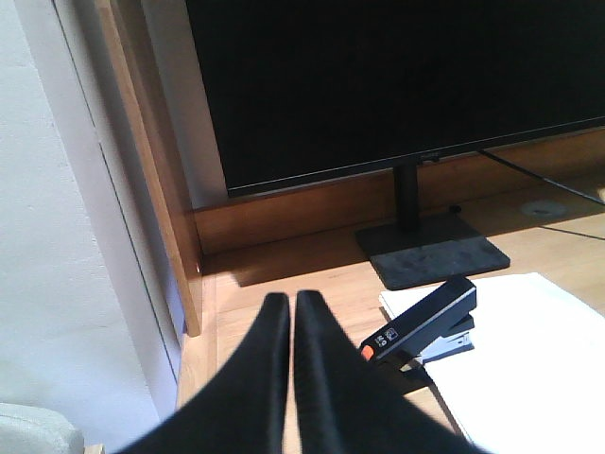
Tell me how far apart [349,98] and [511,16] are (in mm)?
213

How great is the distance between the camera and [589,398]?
0.395m

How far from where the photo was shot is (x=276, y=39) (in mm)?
544

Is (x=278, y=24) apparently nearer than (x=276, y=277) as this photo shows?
Yes

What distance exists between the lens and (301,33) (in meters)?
0.543

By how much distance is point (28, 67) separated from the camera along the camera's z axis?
0.450 meters

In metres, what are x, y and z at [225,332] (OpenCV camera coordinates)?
(-0.080, 0.155, 0.574)

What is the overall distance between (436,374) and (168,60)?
1.811ft

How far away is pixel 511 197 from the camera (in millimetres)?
788

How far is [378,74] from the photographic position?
0.570 metres

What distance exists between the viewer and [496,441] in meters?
0.378

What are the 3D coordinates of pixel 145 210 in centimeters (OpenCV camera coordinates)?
(-22.9, 0.7, 73.7)

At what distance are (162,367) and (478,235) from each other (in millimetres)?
500

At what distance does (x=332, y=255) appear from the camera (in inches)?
27.90

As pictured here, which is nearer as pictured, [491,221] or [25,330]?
[25,330]

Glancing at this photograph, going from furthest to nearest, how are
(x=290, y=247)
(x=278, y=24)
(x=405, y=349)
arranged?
(x=290, y=247) > (x=278, y=24) > (x=405, y=349)

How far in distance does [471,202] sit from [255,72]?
1.482ft

